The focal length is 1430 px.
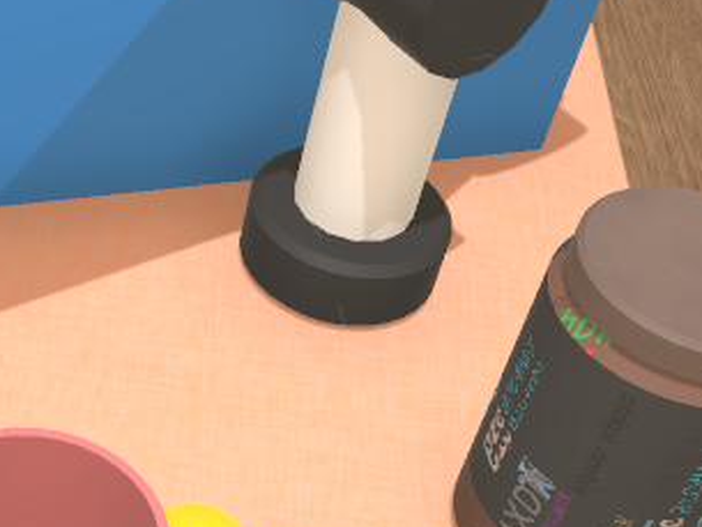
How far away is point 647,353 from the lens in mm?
437

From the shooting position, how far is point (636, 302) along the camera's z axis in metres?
0.438

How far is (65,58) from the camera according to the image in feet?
1.895

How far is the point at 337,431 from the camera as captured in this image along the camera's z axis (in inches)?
22.12

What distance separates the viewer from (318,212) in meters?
0.594

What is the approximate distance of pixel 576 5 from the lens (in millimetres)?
675

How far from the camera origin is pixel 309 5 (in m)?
0.611

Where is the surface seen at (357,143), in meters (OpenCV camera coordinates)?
(0.002, -0.047, 0.565)

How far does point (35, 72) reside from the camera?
0.576 meters
